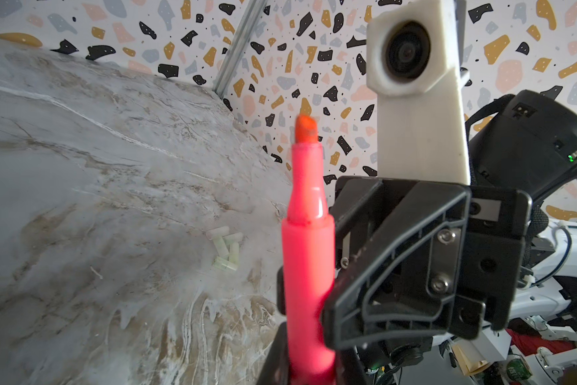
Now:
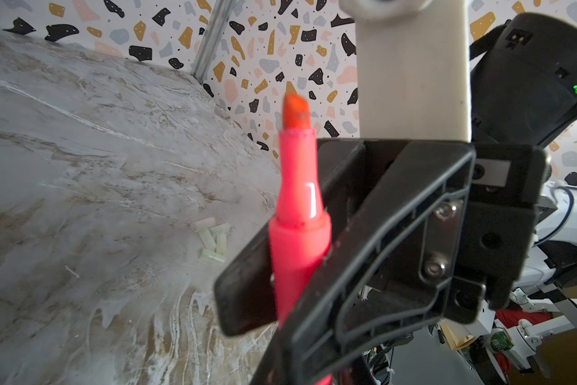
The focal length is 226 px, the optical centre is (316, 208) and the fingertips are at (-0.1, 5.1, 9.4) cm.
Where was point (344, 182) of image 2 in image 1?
[366, 210]
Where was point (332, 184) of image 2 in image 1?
[357, 211]
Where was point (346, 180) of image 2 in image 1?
[368, 209]
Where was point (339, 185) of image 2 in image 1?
[362, 212]
